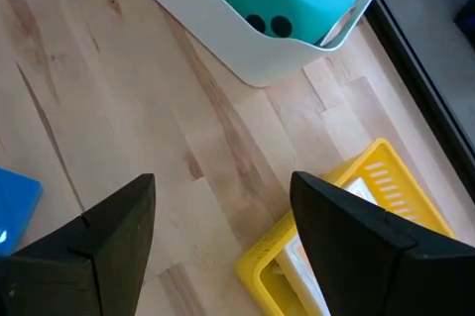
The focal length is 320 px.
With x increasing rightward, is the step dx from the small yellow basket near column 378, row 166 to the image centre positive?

no

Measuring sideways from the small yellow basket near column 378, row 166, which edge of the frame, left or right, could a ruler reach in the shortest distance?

right

